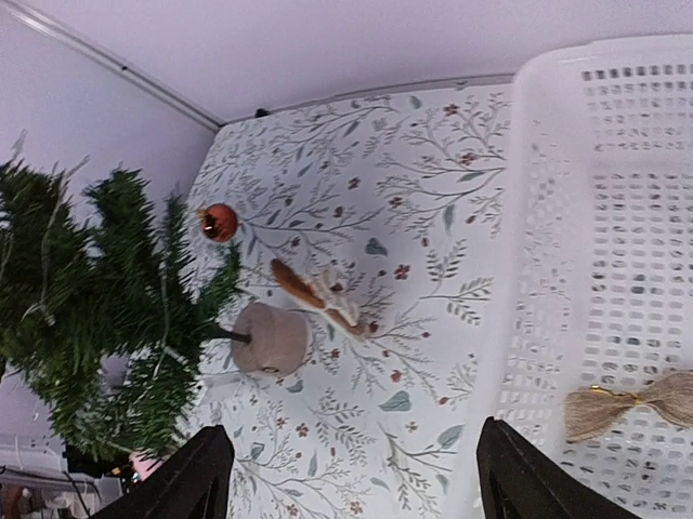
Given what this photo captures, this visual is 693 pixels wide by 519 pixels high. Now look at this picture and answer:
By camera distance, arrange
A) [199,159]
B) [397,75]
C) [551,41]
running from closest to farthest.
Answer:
[551,41] < [397,75] < [199,159]

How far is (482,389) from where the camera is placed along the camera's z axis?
0.175m

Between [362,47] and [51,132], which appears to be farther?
[51,132]

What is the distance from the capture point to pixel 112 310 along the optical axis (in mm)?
219

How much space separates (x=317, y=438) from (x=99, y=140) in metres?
0.748

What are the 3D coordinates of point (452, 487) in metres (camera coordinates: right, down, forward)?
(0.055, 0.122, 0.165)

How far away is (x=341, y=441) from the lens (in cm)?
33.3

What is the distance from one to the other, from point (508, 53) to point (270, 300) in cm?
41.7

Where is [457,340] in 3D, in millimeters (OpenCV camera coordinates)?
(93, 70, 299)

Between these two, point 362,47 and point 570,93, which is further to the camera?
point 362,47

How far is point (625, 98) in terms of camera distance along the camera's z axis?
0.635 ft

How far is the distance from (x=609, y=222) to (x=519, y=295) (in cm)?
13.3

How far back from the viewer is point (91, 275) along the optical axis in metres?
0.205

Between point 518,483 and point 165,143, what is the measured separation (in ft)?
2.987

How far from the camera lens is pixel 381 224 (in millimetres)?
394

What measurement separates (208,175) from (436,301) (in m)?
0.609

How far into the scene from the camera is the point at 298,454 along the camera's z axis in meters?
0.359

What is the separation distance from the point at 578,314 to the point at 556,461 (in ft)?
0.366

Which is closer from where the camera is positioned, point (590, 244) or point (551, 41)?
point (590, 244)

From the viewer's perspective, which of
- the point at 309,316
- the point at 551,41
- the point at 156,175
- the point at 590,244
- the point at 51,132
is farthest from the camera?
the point at 156,175

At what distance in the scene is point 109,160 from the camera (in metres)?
0.687

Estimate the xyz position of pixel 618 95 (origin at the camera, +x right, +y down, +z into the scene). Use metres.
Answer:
(0.191, -0.114, 0.194)

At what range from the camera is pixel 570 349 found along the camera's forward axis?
23.6 centimetres
